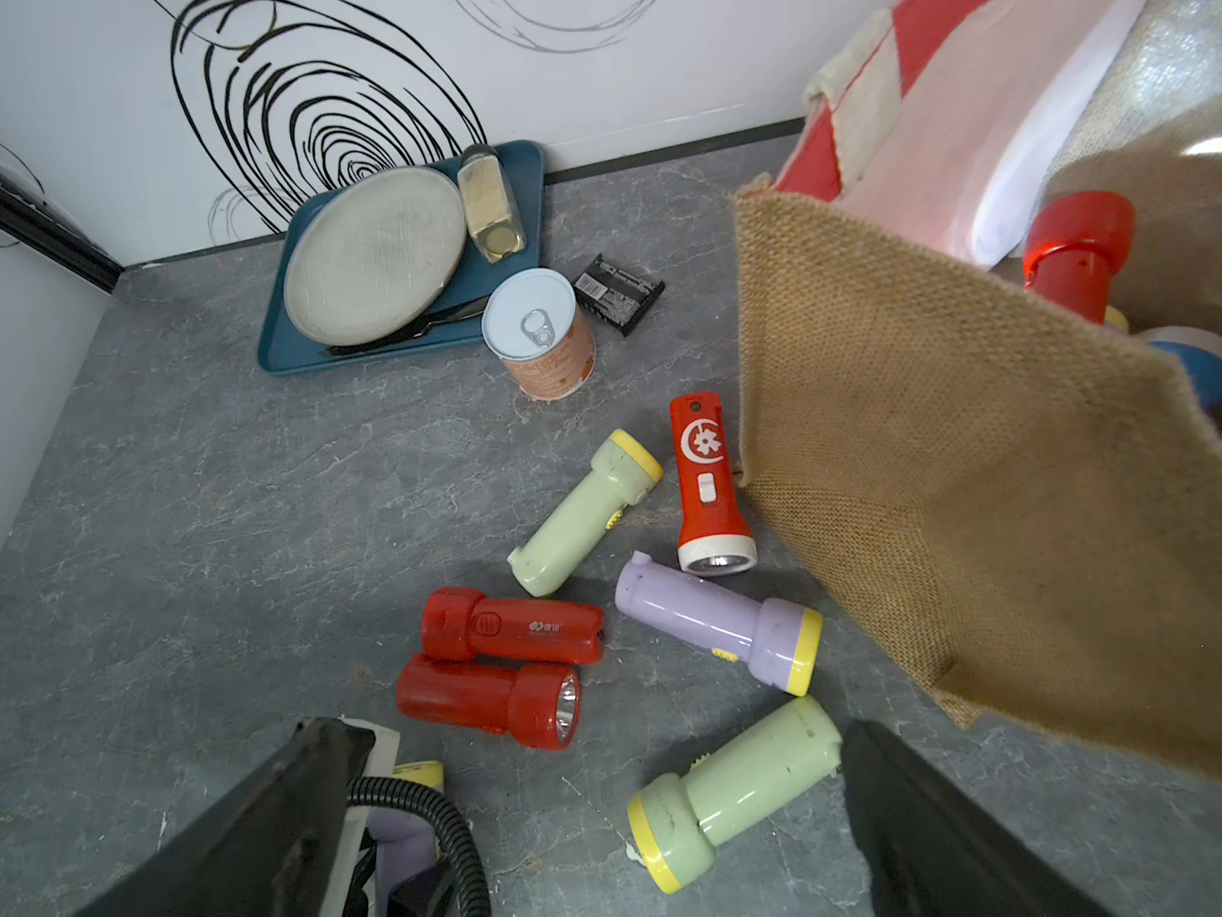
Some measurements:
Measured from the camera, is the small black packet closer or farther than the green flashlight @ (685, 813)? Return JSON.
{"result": "farther"}

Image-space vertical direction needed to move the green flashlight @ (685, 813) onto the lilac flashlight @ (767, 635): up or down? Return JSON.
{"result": "up"}

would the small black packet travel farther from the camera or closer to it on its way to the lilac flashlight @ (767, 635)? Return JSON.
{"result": "closer"}

